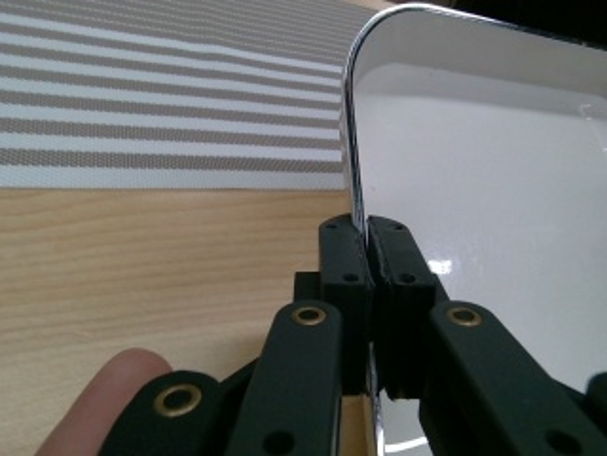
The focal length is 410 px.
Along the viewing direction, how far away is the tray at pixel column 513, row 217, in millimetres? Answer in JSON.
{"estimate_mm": 168}
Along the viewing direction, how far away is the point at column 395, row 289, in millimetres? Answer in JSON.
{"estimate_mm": 77}
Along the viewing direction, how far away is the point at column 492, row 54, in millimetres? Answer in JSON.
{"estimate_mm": 173}
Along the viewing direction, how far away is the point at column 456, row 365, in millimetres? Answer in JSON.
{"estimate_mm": 59}
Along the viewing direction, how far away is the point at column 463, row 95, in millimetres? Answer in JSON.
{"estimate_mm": 179}
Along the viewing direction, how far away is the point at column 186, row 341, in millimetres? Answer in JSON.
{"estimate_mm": 168}
